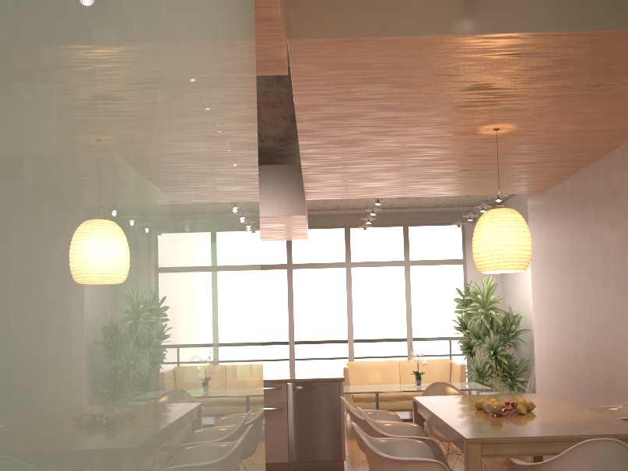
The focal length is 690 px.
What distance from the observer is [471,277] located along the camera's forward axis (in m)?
11.9

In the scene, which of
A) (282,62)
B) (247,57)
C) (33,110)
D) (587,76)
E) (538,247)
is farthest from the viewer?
(538,247)

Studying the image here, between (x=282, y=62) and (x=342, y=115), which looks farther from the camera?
(x=342, y=115)

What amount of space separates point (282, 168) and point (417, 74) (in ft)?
12.7

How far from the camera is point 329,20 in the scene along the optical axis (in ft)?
11.1

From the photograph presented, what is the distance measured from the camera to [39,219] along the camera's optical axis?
0.93ft

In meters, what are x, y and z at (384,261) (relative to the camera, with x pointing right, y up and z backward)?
(1.22, -0.45, -11.91)

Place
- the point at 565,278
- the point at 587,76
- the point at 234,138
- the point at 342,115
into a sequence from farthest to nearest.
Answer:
1. the point at 565,278
2. the point at 342,115
3. the point at 587,76
4. the point at 234,138

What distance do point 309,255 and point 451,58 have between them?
8.42 m

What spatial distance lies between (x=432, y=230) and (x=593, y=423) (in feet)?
26.9

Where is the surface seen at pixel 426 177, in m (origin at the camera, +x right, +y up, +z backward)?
(1.07, 0.55, -6.61)

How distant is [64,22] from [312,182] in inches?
251

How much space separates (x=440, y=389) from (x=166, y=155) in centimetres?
604

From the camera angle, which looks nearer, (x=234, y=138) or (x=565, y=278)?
(x=234, y=138)

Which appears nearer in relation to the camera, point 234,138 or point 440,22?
point 234,138

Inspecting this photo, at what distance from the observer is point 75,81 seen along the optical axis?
1.11 feet

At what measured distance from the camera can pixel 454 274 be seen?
11.9m

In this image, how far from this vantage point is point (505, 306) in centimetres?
1162

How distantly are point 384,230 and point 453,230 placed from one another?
1.21 m

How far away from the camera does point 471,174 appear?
652 centimetres

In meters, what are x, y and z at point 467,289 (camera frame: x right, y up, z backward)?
(2.54, -0.90, -11.31)

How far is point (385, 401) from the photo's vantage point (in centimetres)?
980

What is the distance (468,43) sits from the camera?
348 cm
